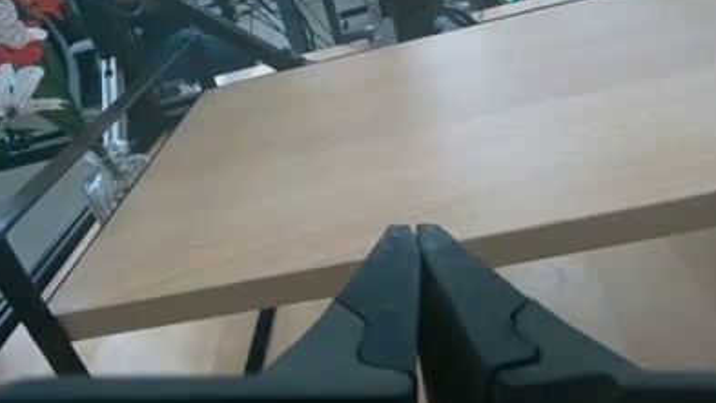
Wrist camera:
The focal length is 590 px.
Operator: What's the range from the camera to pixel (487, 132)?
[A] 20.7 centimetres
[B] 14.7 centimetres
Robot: [A]
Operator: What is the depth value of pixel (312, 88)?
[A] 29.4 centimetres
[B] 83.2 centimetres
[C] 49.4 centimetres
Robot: [A]
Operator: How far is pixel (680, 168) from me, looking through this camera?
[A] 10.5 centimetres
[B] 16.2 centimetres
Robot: [B]
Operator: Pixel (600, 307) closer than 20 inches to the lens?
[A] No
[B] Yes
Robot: [B]
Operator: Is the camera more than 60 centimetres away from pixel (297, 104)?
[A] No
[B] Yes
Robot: [A]
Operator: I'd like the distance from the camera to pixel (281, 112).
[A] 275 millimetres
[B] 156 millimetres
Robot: [A]
